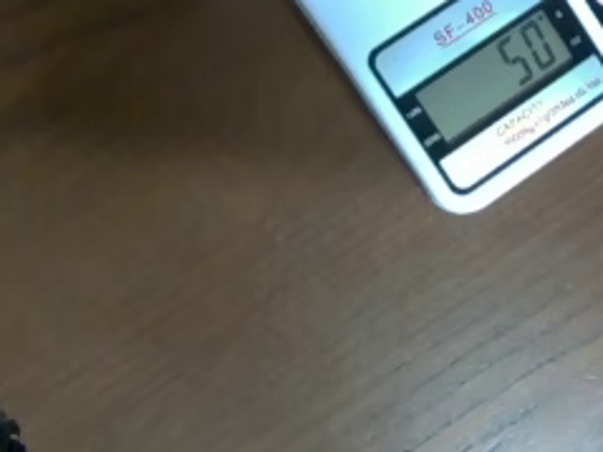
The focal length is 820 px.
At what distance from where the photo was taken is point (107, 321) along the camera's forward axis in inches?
11.06

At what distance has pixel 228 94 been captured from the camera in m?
0.282

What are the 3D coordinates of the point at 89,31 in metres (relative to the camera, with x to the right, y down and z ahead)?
(-0.071, -0.066, 0.286)

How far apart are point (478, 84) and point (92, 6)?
0.439 feet

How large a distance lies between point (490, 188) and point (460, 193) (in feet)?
0.033

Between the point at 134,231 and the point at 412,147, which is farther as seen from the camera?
the point at 134,231

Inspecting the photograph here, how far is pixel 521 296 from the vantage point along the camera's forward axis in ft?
0.897

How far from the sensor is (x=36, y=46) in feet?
0.941

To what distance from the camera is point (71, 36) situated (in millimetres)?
286

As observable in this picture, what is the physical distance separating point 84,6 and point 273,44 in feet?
0.214

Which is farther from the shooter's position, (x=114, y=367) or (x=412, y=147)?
(x=114, y=367)

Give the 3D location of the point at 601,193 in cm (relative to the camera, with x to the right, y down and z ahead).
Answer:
(10.4, -1.1, 27.3)

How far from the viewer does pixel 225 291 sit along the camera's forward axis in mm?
279

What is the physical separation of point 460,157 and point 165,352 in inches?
4.53

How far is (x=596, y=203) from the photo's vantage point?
0.897 ft

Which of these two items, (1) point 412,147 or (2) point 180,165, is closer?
(1) point 412,147

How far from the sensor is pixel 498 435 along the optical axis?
0.272 metres

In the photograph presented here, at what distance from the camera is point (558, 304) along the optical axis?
0.894 feet

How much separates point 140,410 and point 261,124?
10.1 centimetres

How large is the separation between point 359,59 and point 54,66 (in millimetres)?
104

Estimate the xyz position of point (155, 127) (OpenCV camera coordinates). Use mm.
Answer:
(-48, -33, 283)
